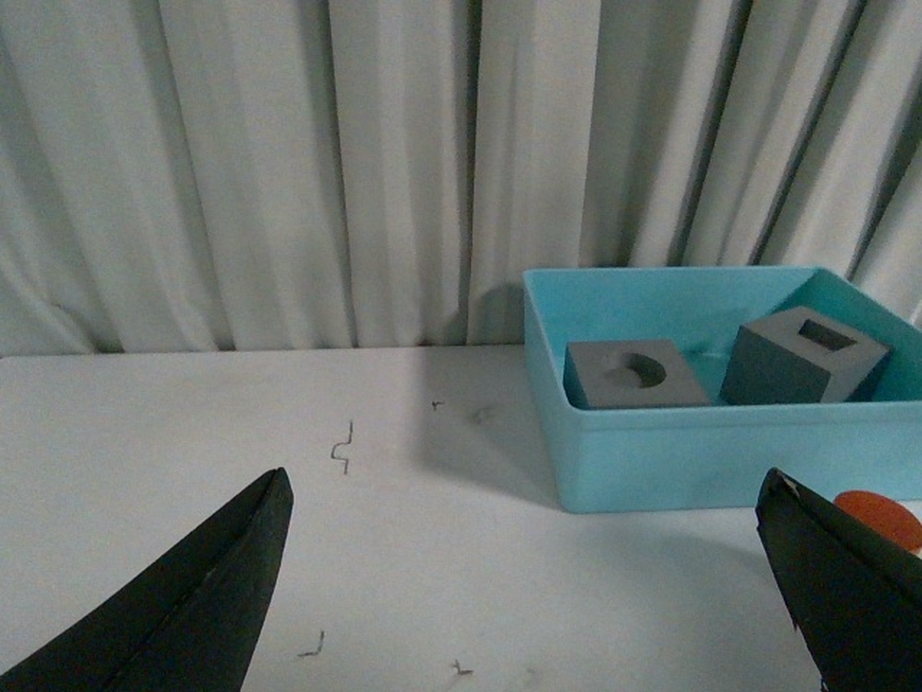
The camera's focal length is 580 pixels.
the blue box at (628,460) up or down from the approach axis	down
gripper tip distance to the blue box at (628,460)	12.6 in
